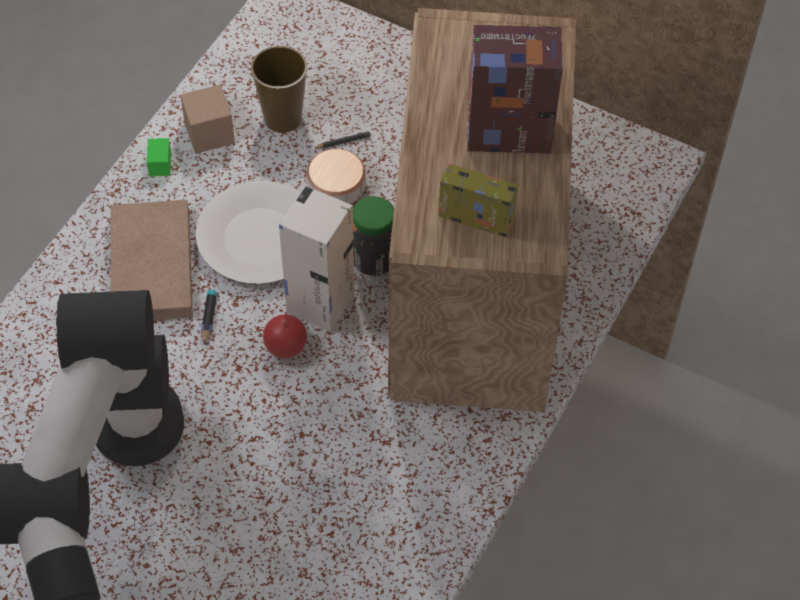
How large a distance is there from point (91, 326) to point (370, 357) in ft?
1.597

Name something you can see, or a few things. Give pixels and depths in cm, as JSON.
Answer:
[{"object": "box", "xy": [207, 118], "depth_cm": 237.5}]

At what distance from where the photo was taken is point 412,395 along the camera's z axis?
85.90 inches

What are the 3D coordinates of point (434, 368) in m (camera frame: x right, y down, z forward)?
(0.044, 0.088, 2.120)

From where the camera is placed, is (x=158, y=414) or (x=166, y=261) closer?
(x=158, y=414)

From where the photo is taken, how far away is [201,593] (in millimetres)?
2043

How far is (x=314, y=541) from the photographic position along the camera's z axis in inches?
82.01

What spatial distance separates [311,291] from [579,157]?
0.491 m

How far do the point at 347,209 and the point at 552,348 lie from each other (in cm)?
31.8

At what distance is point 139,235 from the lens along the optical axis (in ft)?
7.571

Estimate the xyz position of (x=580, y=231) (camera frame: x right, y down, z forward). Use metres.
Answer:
(0.258, -0.098, 2.354)

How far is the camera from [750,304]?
10.155ft

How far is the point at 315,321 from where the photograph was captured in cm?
225.2

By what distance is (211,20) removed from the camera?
11.408 feet

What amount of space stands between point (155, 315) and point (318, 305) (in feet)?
0.750

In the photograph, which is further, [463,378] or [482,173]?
[463,378]

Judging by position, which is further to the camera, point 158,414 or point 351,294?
point 351,294

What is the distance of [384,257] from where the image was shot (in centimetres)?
227.0
